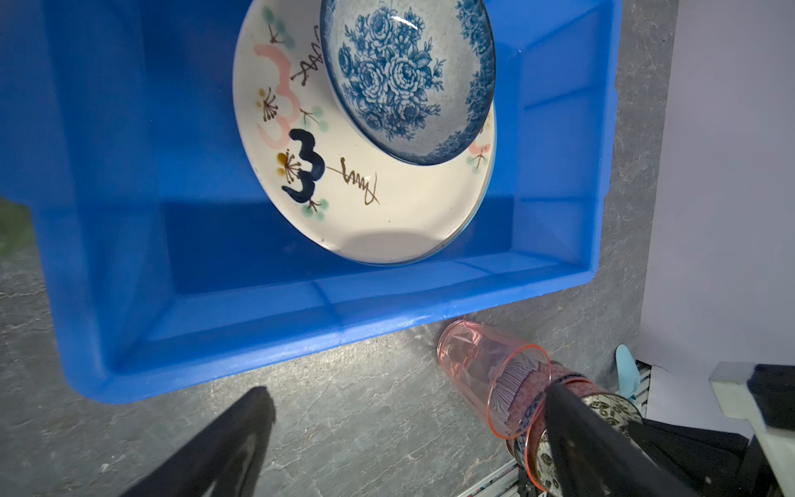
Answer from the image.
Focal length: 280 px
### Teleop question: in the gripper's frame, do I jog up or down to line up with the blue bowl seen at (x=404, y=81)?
up

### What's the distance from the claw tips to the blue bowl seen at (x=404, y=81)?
approximately 19.9 centimetres

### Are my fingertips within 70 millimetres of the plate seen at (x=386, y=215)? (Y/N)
N

